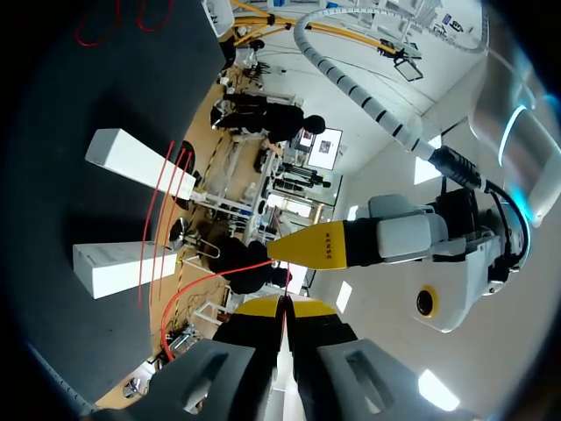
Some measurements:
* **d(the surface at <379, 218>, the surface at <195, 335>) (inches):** 129.3
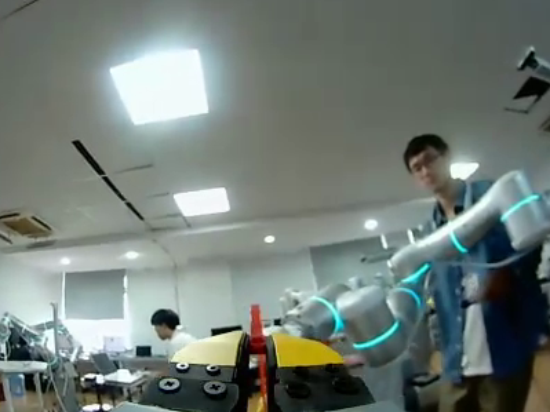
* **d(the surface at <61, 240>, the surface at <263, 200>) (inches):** 125.6
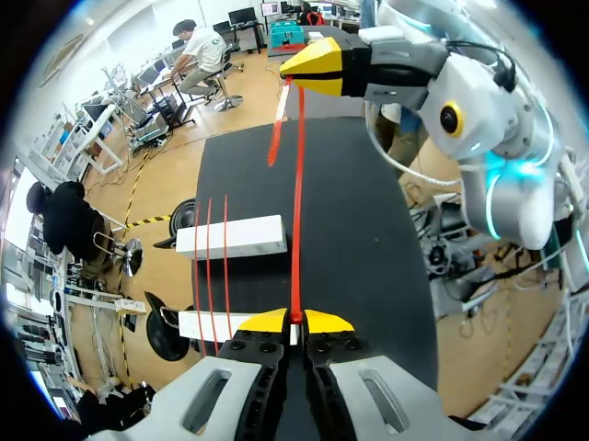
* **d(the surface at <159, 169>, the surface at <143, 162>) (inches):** 19.0
